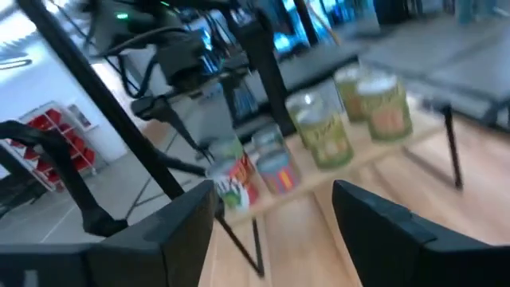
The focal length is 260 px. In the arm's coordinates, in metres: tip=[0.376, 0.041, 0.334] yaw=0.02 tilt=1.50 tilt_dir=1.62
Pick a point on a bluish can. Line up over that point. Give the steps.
Bluish can: at (276, 168)
Where the gripper would land: below the picture
Error right in the picture ≈ -0.042 m
Error up in the picture ≈ 0.281 m
Picture right, in the arm's axes = (cos(yaw), sin(yaw)) = (cos(0.02), sin(0.02)) = (1.000, 0.020)
Picture up, in the arm's axes = (-sin(yaw), cos(yaw)) = (-0.020, 1.000)
Move = error right × picture right + error up × picture up = -0.042 × (1.000, 0.020) + 0.281 × (-0.020, 1.000) = (-0.048, 0.280) m
Goal = tip + move = (0.376, 0.041) + (-0.048, 0.280) = (0.328, 0.321) m
Length of the move = √((-0.048)² + 0.280²) = 0.284 m
Lined up already (within 0.02 m)? 0.284 ≥ 0.02, so no
